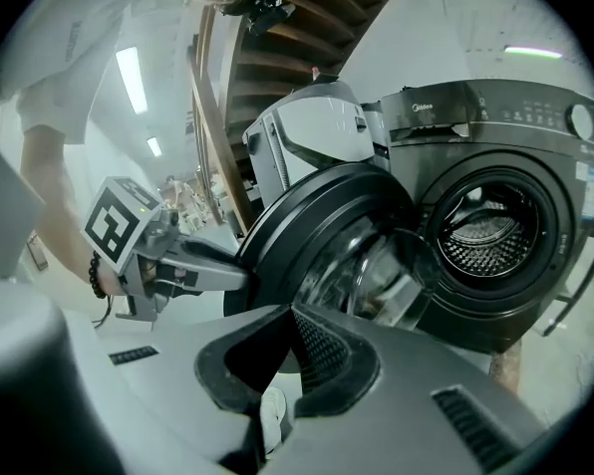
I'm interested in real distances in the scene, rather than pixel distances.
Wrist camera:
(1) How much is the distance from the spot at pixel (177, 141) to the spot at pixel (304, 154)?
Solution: 397.2 cm.
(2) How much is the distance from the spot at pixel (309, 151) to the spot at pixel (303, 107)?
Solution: 19.7 cm.
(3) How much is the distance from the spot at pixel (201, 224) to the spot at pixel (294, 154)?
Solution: 363.6 cm.
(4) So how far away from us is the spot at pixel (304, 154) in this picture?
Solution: 60.9 cm.
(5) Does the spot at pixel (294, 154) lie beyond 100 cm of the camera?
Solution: No.
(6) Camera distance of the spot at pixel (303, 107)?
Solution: 50.4 cm.
